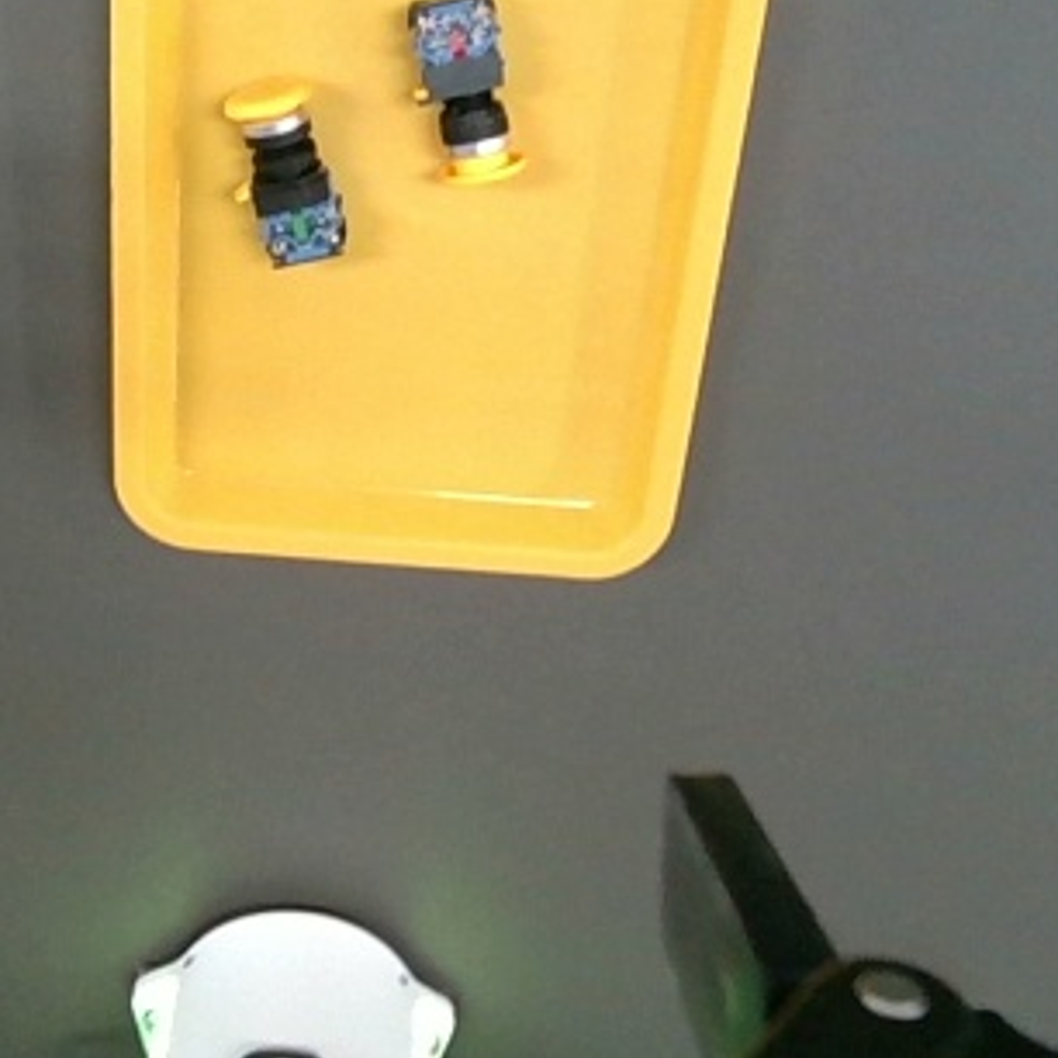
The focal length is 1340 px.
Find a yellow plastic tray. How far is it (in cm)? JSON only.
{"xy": [458, 395], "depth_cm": 64.0}
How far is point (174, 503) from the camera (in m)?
0.650
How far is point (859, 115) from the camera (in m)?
0.580
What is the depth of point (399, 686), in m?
0.706
